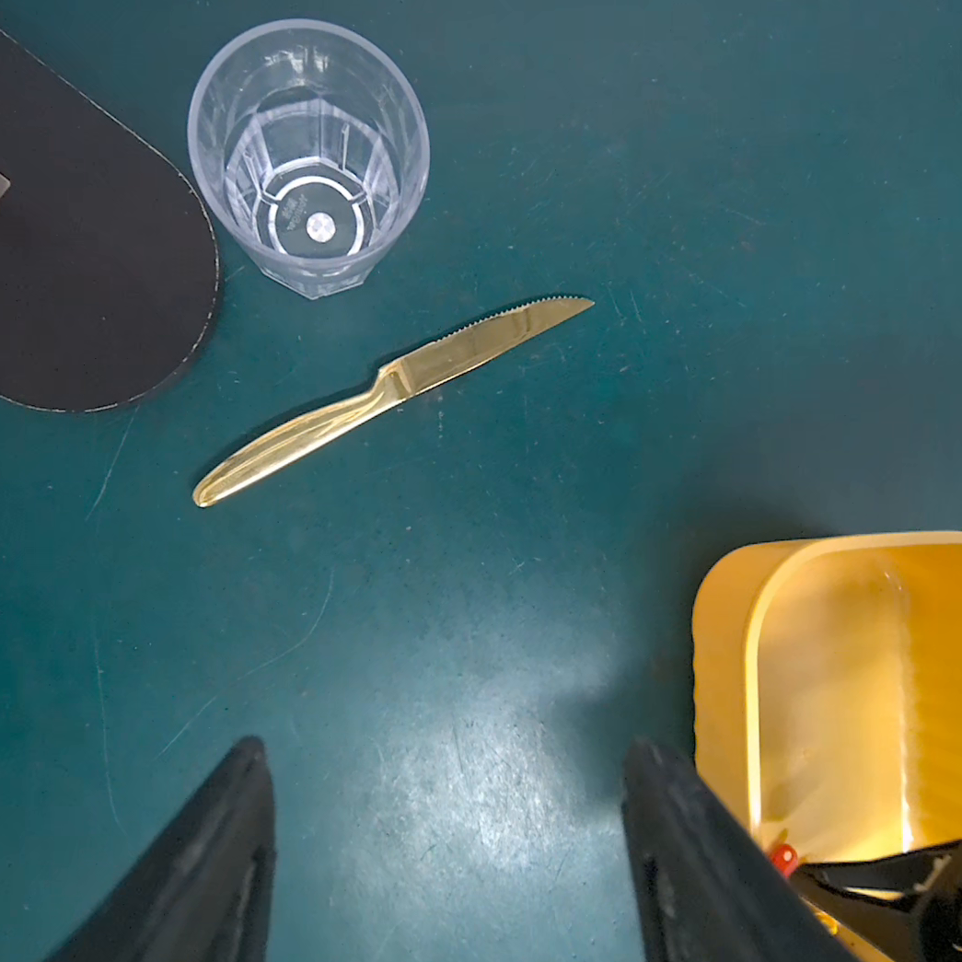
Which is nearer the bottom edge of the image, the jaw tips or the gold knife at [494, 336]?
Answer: The jaw tips are nearer the bottom of the image than the gold knife at [494, 336].
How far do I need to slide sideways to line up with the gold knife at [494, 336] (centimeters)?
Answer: 1.8 centimeters right to line up with the gold knife at [494, 336].
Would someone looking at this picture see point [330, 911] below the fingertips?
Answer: Yes.
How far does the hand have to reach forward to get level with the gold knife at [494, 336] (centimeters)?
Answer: 24.5 centimeters ahead.
